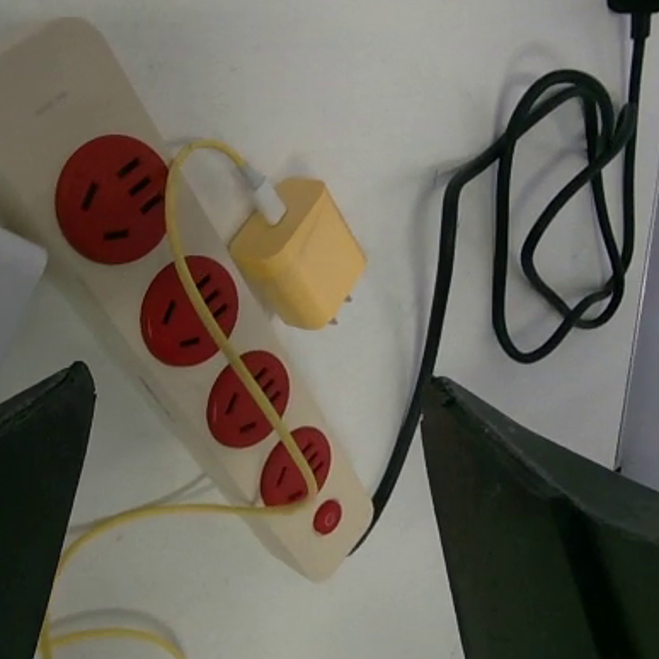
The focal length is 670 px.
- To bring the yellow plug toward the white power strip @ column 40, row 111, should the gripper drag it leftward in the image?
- Yes.
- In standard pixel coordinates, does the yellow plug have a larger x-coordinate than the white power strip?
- Yes.
